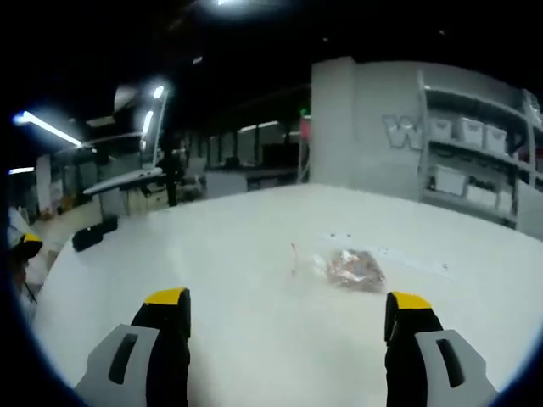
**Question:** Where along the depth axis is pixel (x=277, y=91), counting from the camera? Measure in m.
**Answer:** Around 3.07 meters

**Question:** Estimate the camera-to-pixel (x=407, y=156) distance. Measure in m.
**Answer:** Around 1.94 meters

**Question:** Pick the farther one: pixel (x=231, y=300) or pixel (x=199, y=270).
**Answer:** Pixel (x=199, y=270)

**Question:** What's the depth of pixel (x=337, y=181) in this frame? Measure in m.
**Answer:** Around 2.46 meters

